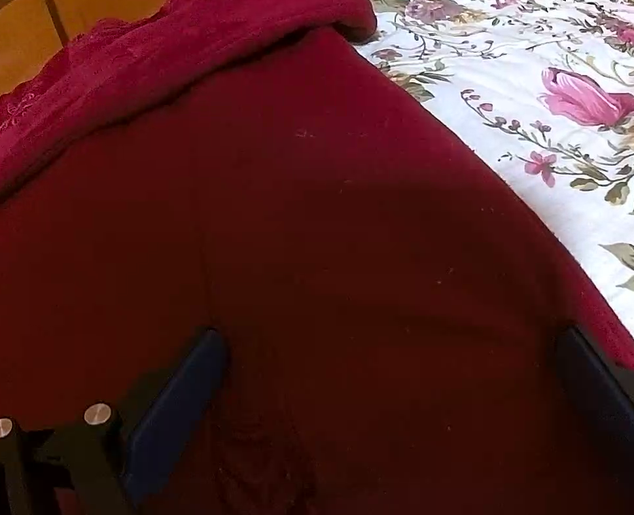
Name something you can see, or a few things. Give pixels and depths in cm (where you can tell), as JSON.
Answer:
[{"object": "lacy band", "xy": [140, 63]}, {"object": "dark red garment", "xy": [284, 253], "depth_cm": 12.9}]

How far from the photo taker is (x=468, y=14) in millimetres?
261

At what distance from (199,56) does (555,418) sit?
0.238m

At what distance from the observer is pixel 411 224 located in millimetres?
124

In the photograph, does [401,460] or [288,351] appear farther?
[288,351]

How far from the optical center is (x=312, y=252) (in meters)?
0.127

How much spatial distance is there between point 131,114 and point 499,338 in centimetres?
21.0

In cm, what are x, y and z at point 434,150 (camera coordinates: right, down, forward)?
(4.2, -3.9, 13.9)

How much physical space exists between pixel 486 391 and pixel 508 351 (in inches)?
0.52

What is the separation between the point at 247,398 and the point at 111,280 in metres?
0.073

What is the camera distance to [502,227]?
11.5 cm

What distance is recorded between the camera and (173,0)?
1.050 feet

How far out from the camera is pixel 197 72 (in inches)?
7.99

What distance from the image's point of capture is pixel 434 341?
0.104 metres

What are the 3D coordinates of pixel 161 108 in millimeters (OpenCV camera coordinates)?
(-88, -78, 199)

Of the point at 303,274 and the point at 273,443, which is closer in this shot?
the point at 273,443

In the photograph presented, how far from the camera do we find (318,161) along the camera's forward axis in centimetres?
14.8

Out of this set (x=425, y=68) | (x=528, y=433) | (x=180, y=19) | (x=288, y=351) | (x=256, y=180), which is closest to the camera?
(x=528, y=433)
